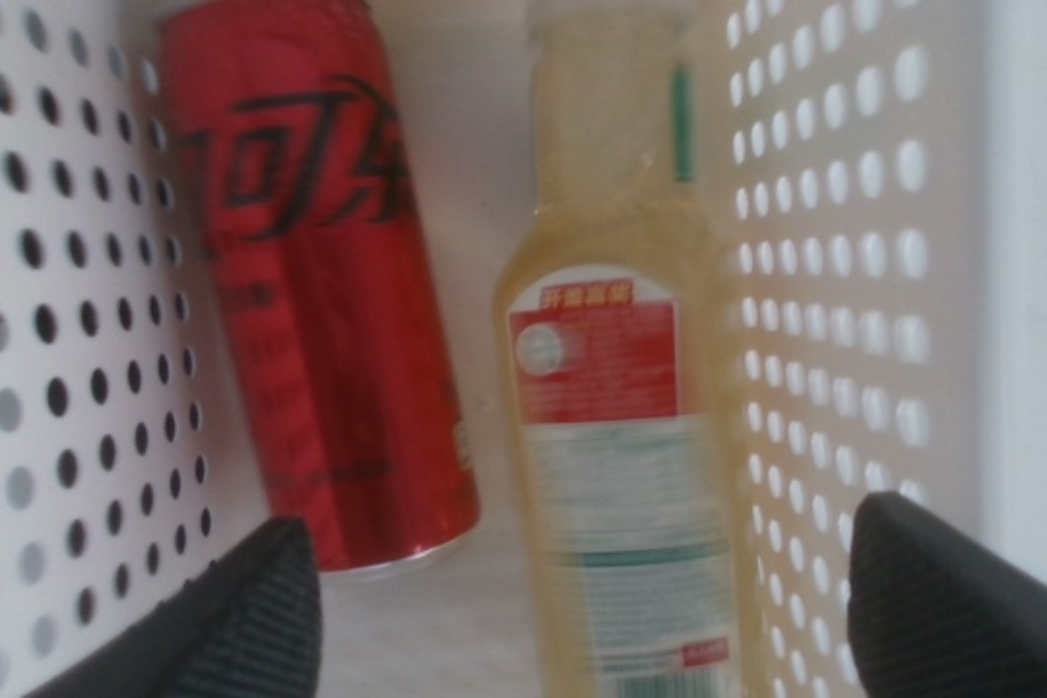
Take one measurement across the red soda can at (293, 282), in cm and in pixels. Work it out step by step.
True size ≈ 5.3 cm
Edge pixels: (222, 300), (425, 250)
Size in the image = √((425 − 222)² + (300 − 250)²) = 209 px
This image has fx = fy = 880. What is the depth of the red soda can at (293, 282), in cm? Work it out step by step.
Distance from the camera = focal length × true size / size in the image = 880 × 5.3 / 209 = 22.3 cm
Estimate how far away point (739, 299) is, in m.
0.252
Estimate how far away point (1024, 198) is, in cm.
27.1
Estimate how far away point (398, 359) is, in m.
0.225
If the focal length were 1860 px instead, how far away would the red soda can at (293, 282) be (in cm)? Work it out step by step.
Distance from the camera = focal length × true size / size in the image = 1860 × 5.3 / 209 = 47.2 cm
